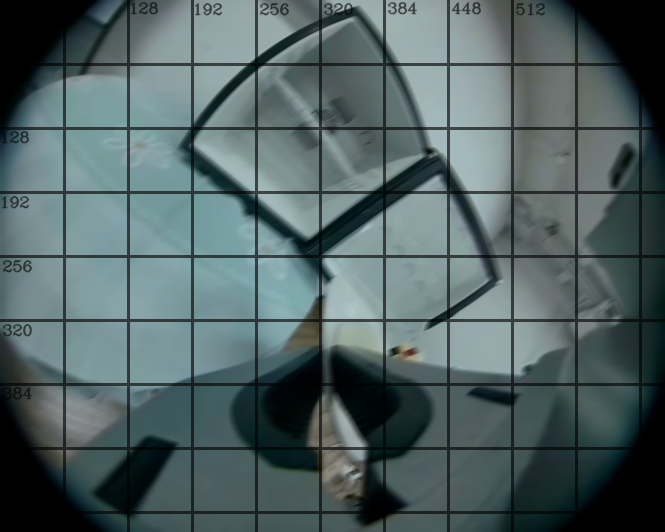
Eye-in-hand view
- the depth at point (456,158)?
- 76.5cm.
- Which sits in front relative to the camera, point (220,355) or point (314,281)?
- Point (220,355).
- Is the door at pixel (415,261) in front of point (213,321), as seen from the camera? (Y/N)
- N.
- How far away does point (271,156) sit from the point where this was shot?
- 41.8cm.
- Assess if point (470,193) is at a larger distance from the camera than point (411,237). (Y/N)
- Y.
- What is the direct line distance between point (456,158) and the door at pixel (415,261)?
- 102.1cm.
